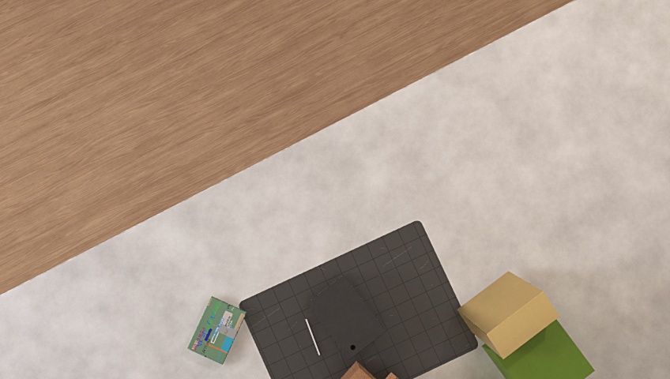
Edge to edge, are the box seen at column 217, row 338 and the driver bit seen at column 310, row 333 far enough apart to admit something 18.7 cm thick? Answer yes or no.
no

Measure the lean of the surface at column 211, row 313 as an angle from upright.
90 deg

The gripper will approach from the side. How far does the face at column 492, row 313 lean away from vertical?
17 deg

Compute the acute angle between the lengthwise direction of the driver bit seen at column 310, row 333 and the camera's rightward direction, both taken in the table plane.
69 deg

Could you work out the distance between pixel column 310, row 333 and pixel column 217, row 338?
13.6 cm

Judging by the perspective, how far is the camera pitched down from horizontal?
84 deg

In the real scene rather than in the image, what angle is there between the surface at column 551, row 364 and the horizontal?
0 deg

